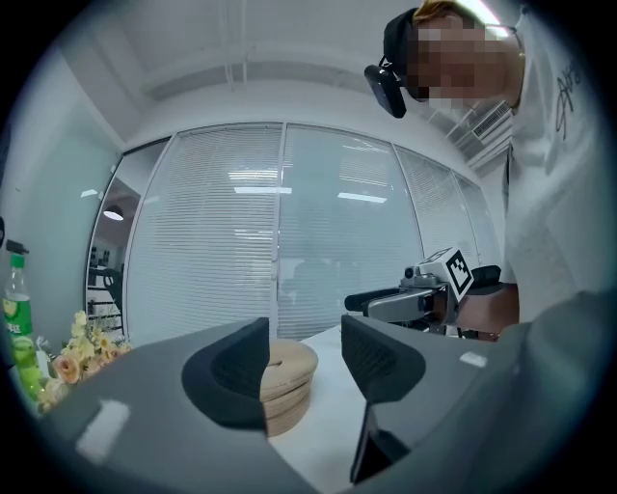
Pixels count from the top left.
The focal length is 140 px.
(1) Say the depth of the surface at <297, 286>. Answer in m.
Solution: 0.760 meters
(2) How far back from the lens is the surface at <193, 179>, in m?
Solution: 0.810 meters
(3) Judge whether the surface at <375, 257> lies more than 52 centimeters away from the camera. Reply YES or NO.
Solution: YES
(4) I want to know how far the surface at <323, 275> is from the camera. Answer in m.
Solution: 0.796 meters
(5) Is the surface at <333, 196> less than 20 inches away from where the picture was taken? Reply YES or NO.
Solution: NO
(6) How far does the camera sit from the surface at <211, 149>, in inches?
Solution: 35.1 inches
